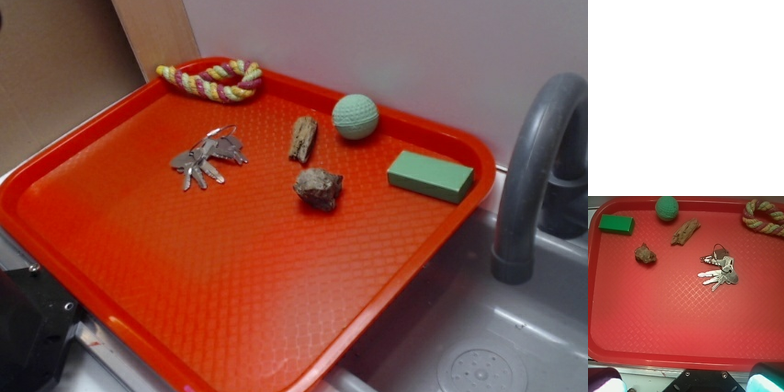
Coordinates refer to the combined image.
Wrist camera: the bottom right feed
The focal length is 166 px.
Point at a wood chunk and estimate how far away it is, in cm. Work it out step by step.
Position in the image: (684, 230)
Edges: (673, 244), (696, 219)
Apparent size = √((696 - 673)² + (244 - 219)²) = 34 px
Actual size ≈ 5.9 cm
Depth = focal length · actual size / apparent size = 166 · 5.9 / 34 = 28.8 cm
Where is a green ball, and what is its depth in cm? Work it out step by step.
Position in the image: (666, 207)
Edges: (655, 208), (678, 208)
Apparent size = 678 - 655 = 23 px
Actual size ≈ 4.0 cm
Depth = focal length · actual size / apparent size = 166 · 4.0 / 23 = 28.9 cm
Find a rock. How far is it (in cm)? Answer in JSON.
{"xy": [645, 254], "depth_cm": 27.1}
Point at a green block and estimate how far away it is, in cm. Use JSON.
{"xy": [616, 224], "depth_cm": 29.2}
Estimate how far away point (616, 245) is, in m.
0.301
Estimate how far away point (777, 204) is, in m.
0.275
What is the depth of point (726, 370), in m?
0.255
